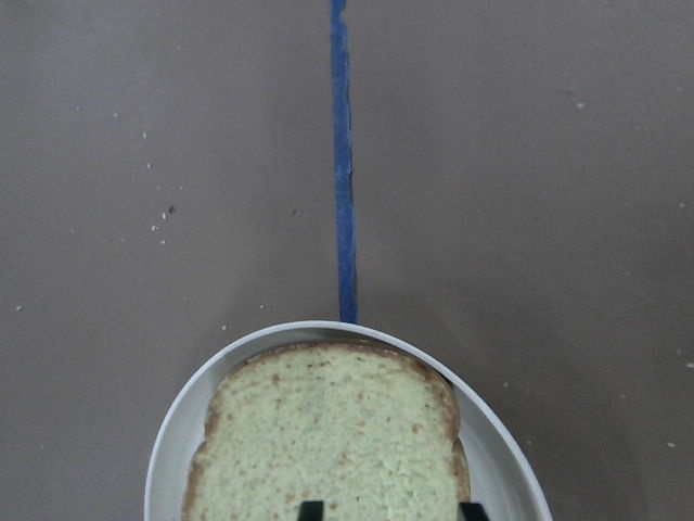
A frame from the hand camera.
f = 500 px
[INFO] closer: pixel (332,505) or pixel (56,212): pixel (332,505)
